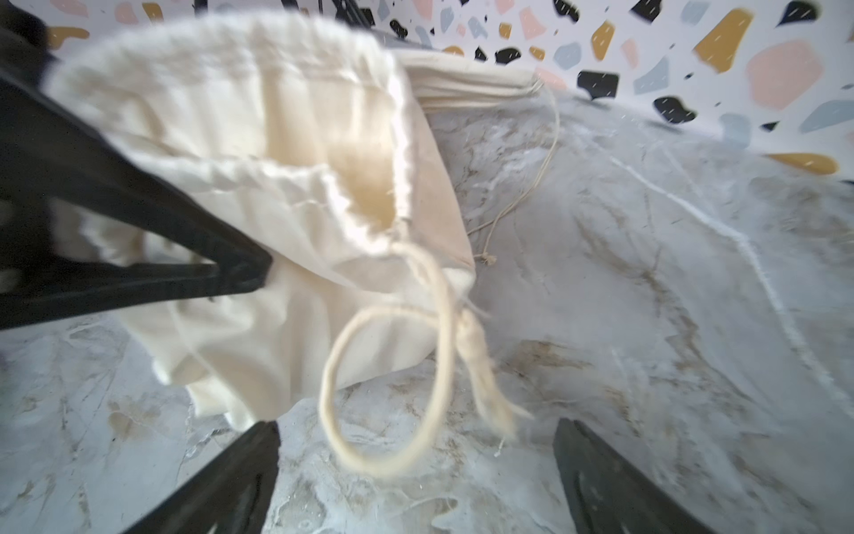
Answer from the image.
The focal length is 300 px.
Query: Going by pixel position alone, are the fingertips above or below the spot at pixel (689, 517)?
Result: The fingertips appear above the spot at pixel (689, 517) in the image.
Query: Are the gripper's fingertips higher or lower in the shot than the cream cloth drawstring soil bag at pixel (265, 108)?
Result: In the shot, the gripper's fingertips appear lower than the cream cloth drawstring soil bag at pixel (265, 108).
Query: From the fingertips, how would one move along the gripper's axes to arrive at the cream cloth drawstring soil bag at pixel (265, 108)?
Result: 4.2 cm to the left, 8.7 cm up and 2.5 cm forward to reach the cream cloth drawstring soil bag.
